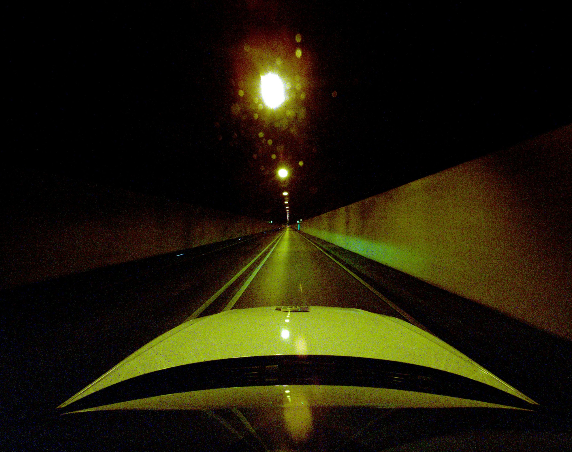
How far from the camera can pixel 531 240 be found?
9.86ft

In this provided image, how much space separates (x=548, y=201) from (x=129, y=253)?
435 inches

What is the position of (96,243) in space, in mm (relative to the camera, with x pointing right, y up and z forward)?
(-6136, -590, 6792)

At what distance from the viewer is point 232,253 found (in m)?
12.1

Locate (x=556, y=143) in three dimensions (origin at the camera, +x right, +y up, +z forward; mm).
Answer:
(3398, 1026, 2735)

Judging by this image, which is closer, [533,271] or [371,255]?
[533,271]

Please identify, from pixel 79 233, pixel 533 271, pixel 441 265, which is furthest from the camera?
pixel 79 233

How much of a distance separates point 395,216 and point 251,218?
29260 millimetres

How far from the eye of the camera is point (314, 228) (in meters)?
28.8

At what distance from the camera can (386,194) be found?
25.0 feet

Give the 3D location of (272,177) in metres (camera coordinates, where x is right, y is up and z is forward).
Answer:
(-1.22, 3.25, 14.81)

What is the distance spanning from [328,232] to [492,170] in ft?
49.6

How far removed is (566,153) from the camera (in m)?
2.63

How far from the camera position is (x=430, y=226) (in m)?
5.16

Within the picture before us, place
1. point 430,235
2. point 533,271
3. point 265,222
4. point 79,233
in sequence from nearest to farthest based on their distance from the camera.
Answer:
point 533,271 < point 430,235 < point 79,233 < point 265,222

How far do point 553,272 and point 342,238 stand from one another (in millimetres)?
11200

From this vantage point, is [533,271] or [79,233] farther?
[79,233]

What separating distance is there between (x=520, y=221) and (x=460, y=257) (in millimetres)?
1291

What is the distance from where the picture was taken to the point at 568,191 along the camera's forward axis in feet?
8.57

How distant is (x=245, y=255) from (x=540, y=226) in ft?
34.1

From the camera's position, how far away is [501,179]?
11.3 ft

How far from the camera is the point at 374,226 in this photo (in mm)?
8654

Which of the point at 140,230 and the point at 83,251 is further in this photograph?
the point at 140,230
